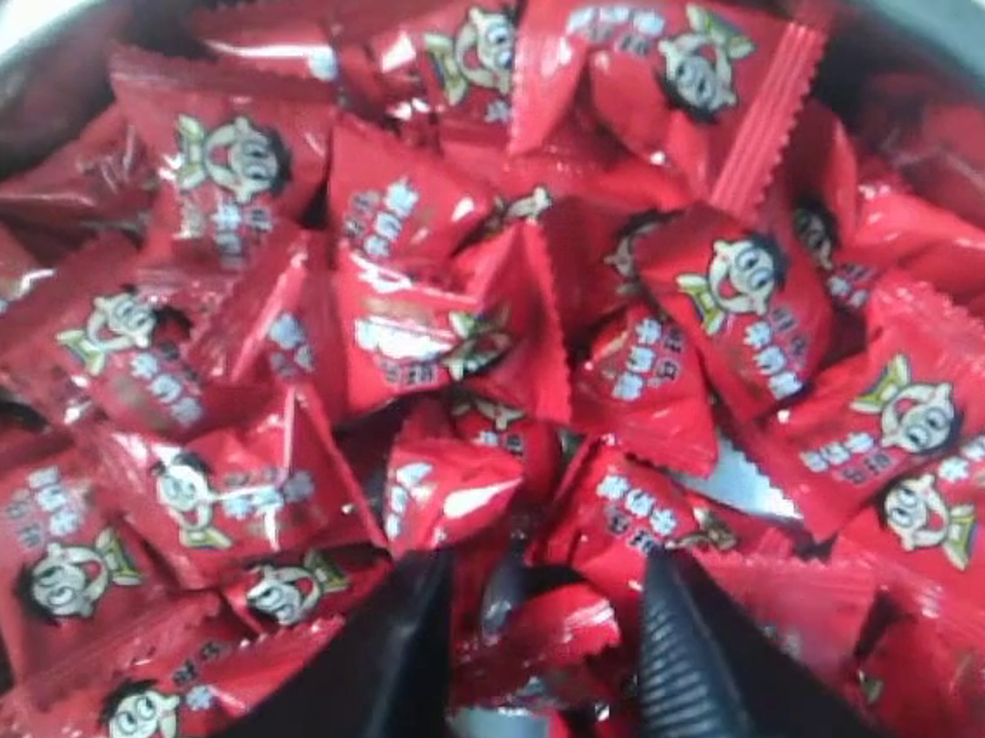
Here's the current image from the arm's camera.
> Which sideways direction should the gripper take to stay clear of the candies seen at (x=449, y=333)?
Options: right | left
right
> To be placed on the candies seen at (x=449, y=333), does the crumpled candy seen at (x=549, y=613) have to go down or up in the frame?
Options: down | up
up
